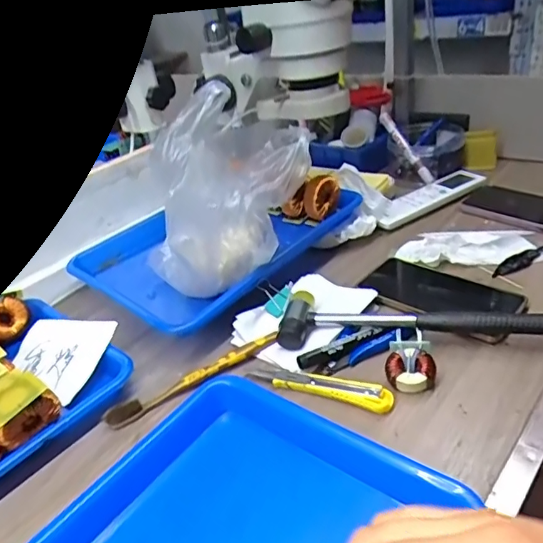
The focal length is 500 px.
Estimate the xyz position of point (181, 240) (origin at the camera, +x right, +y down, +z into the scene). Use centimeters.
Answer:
(-8.8, -3.0, 49.1)

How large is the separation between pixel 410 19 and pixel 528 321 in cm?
55.7

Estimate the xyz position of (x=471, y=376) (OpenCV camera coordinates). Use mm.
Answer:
(177, 93, 444)

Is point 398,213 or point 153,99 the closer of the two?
point 398,213

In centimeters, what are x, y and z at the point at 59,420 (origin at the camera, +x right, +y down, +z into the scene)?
(-18.9, 13.2, 44.7)

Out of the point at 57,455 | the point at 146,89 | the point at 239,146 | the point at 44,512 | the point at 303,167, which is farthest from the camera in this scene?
the point at 146,89

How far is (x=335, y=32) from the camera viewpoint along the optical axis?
671 millimetres

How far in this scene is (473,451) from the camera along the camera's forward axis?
385 mm

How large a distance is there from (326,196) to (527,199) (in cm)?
28.0

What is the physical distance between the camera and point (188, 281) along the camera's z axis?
53.4cm

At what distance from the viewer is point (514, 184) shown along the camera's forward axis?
86.0cm

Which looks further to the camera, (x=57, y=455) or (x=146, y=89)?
(x=146, y=89)

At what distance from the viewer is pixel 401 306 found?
529 mm

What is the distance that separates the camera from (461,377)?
17.52 inches

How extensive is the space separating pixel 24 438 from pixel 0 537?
3.01 inches

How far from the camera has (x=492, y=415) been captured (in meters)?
0.413

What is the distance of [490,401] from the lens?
425 millimetres

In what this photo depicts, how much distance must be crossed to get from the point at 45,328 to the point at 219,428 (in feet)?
0.875

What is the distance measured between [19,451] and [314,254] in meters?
0.403

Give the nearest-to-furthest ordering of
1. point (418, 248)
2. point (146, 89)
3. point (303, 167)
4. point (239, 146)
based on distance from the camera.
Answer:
1. point (303, 167)
2. point (418, 248)
3. point (239, 146)
4. point (146, 89)

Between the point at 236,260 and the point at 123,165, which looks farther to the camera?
the point at 123,165

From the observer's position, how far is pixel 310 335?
20.41 inches

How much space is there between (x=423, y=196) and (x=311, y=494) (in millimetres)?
468
